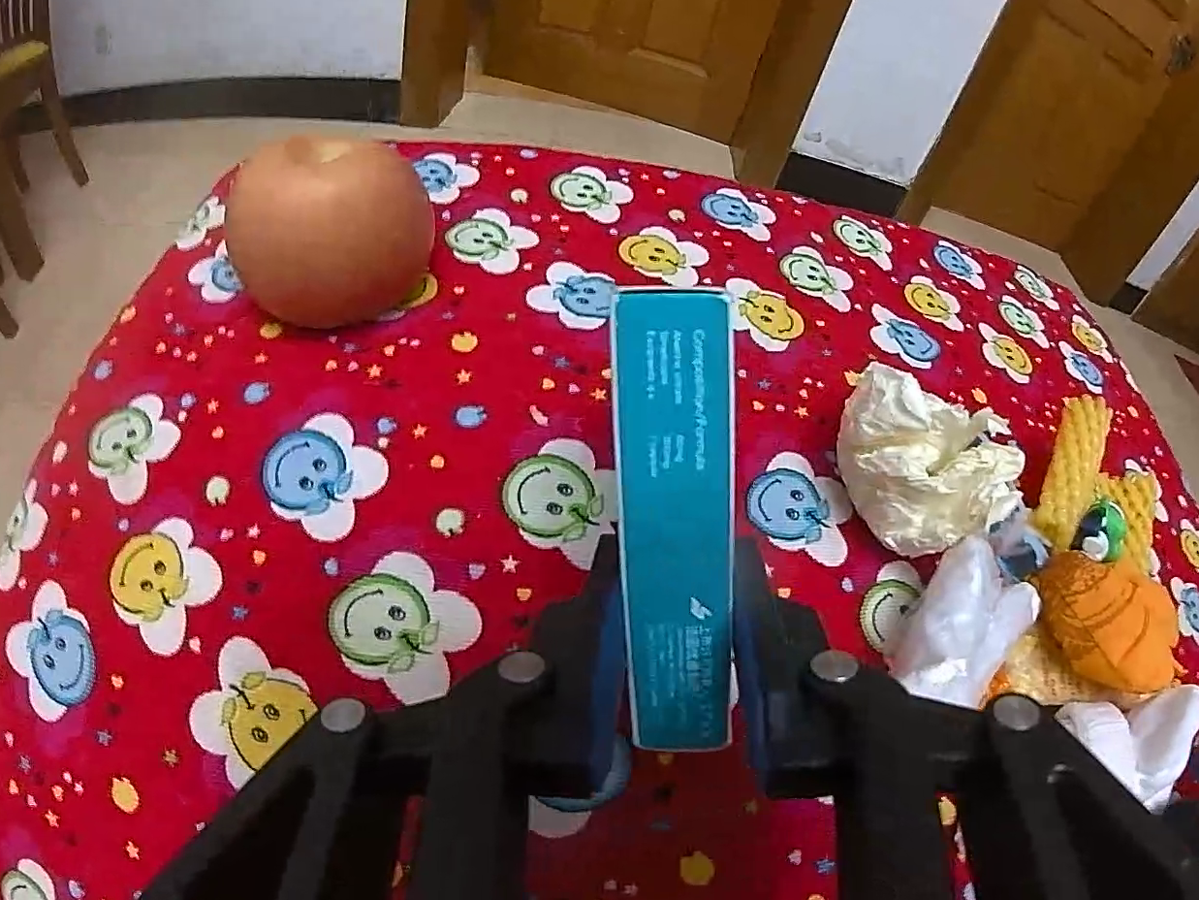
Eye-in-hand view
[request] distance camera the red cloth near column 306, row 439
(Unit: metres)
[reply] 0.150 m
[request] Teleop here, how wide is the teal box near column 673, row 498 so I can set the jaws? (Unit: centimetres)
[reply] 1.9 cm
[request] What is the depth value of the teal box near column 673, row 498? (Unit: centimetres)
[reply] 9.4 cm
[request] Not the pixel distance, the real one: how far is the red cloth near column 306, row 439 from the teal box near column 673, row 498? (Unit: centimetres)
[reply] 12.3 cm
